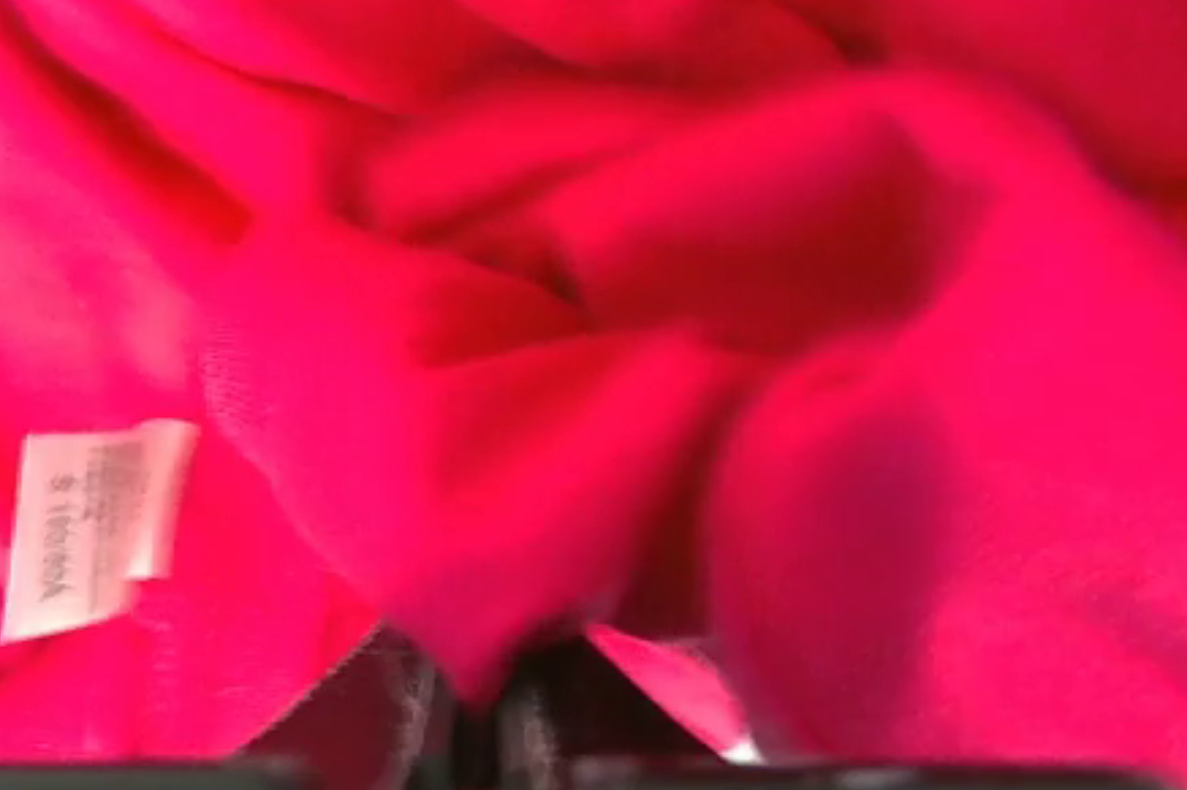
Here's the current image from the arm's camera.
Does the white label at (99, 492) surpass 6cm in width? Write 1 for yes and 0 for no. 0
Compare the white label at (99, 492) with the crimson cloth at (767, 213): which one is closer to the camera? the crimson cloth
